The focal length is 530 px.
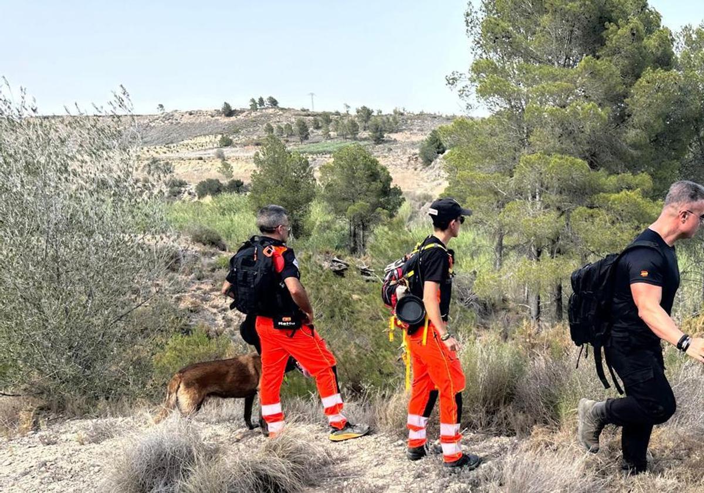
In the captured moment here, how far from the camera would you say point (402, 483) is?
3273mm

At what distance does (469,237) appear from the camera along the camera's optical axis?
22.7 metres

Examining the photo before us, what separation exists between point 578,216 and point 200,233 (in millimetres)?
16910

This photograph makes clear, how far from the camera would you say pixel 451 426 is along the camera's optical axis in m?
3.29

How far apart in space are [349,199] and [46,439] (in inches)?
793

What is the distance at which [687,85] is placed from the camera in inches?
461

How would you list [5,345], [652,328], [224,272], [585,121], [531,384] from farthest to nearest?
[224,272] > [585,121] > [5,345] > [531,384] > [652,328]

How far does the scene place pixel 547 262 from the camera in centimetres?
1165

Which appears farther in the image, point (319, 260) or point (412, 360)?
point (319, 260)

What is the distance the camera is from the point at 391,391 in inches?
212

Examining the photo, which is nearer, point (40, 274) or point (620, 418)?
point (620, 418)

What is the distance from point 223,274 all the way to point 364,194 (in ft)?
24.8

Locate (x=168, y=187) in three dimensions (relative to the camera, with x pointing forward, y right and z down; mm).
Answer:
(8164, -2852, -914)

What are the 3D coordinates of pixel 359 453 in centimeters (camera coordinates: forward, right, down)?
(383, 5, 151)

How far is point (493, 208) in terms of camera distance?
530 inches

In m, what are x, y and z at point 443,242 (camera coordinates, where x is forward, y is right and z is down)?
(3.35, 0.58, -0.03)

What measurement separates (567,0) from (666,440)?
11.4 metres

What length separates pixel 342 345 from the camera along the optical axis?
641cm

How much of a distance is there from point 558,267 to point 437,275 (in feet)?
30.3

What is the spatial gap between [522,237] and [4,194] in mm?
10578

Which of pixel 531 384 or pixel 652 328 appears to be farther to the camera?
pixel 531 384

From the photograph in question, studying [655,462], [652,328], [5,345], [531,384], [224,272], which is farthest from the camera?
[224,272]

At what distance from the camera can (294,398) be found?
5270mm
